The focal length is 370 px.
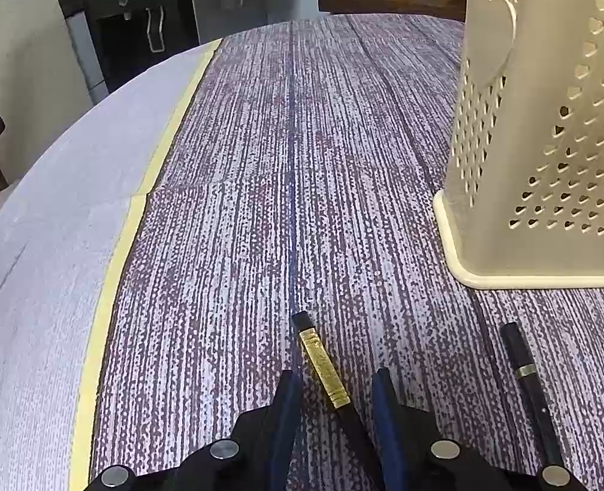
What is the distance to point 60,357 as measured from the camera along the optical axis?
0.450 feet

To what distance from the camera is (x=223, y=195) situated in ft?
0.636

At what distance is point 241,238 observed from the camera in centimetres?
17.1

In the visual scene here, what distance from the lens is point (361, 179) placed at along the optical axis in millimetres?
192

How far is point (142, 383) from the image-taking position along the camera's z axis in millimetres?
127

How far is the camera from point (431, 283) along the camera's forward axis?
0.145m

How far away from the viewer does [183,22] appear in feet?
1.830

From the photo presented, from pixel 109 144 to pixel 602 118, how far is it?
298mm

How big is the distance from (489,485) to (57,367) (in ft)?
0.558

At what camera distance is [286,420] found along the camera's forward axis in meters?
0.090

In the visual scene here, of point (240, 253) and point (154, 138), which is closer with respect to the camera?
point (240, 253)

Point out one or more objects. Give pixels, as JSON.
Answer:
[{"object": "gold band", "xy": [323, 371]}]

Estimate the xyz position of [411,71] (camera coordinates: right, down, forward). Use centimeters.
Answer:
(9.1, -15.5, 28.8)

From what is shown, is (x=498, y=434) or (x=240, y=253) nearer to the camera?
(x=498, y=434)

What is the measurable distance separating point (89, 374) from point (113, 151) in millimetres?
175

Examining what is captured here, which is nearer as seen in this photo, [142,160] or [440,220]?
[440,220]

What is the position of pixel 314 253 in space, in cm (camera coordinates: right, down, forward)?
(0.6, 0.4, 16.1)

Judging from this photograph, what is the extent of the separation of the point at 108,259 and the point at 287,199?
9.9 cm
